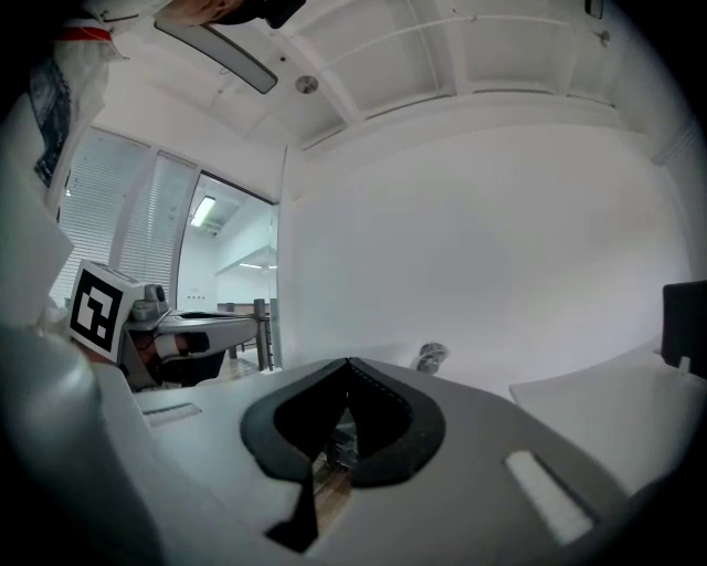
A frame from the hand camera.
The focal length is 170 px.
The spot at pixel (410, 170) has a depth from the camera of 4.0 ft.
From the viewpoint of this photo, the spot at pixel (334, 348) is 4.6 ft away.
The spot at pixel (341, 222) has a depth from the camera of 4.9 ft.
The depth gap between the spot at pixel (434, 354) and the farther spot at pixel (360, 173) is 2.5 ft.
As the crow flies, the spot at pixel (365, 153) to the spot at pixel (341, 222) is 3.2 ft.
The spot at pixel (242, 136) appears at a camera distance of 4.1 ft.
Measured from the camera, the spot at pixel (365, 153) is 5.5 ft away.
